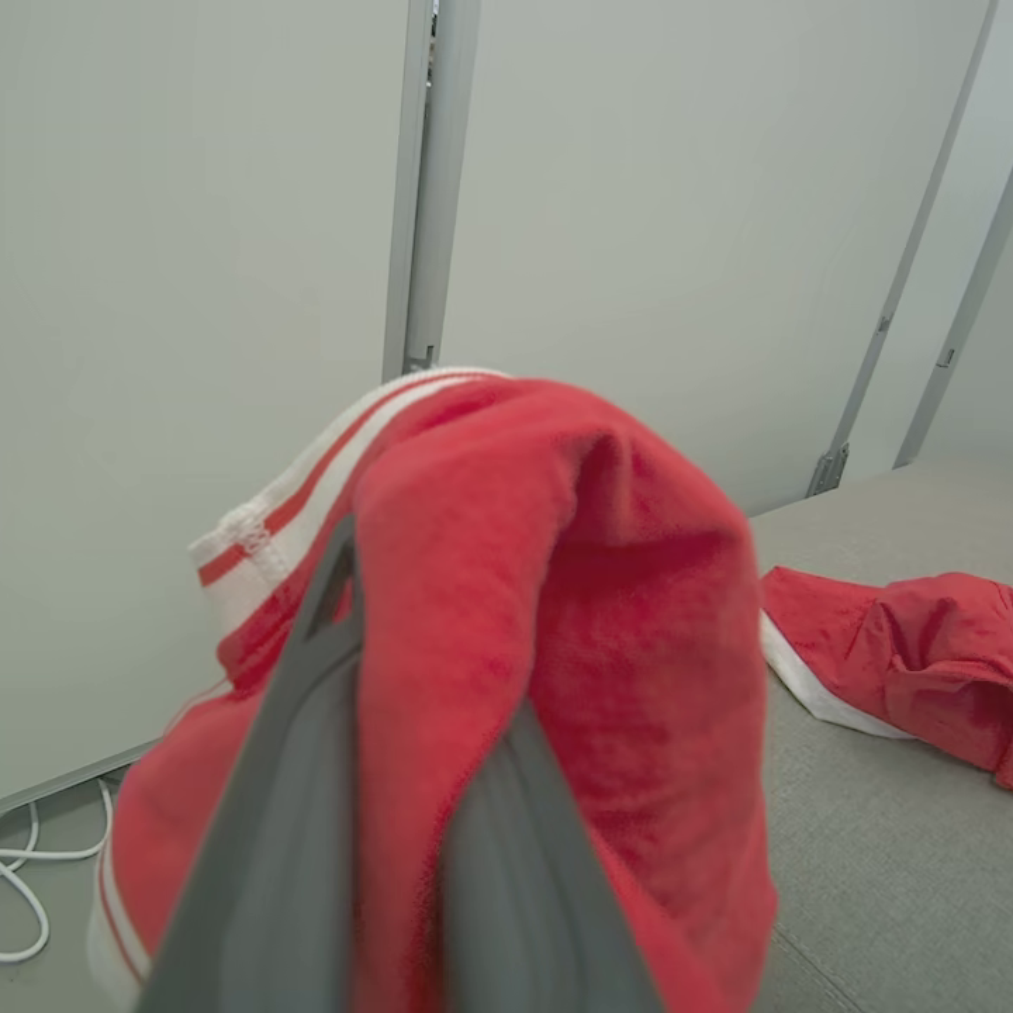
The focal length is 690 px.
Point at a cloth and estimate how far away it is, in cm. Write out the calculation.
Position in the image: (933, 652)
Opposite edges: (897, 732), (958, 573)
Size in pixels = sqrt((958 - 897)**2 + (732 - 573)**2) = 170 px
Real size ~ 11.1 cm
Distance from the camera = focal length * real size / size in pixels = 690 * 11.1 / 170 = 45.1 cm
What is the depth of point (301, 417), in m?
0.713
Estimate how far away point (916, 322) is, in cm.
132.1
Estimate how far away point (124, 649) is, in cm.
70.6
